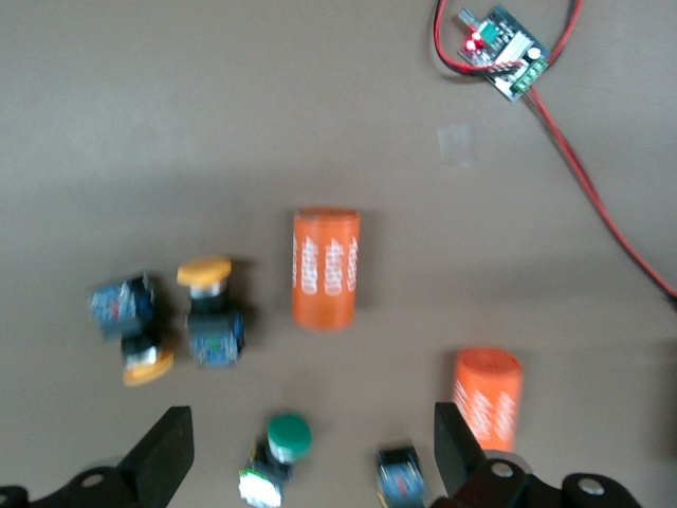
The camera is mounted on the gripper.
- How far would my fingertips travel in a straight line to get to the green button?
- ~18.9cm.
